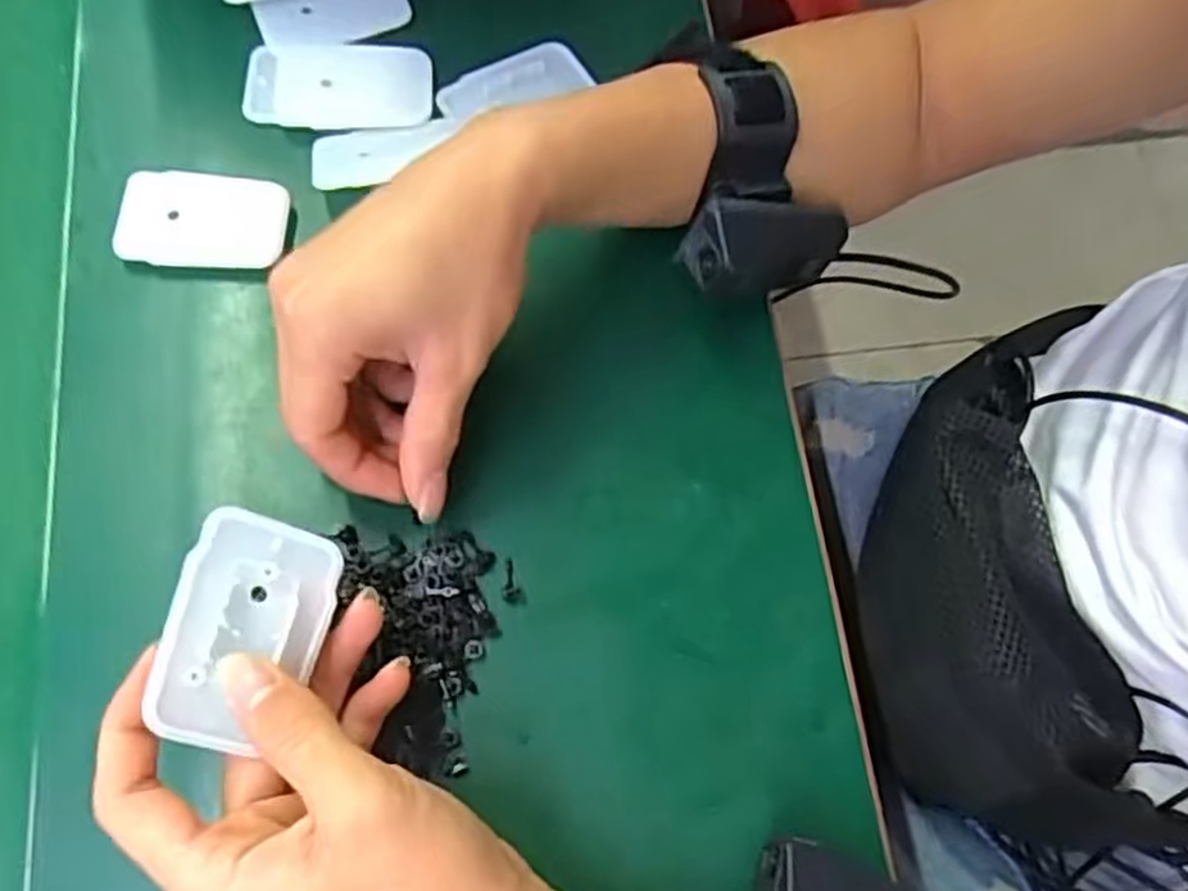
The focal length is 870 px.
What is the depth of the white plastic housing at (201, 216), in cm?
36.8
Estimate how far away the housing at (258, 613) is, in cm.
26.2
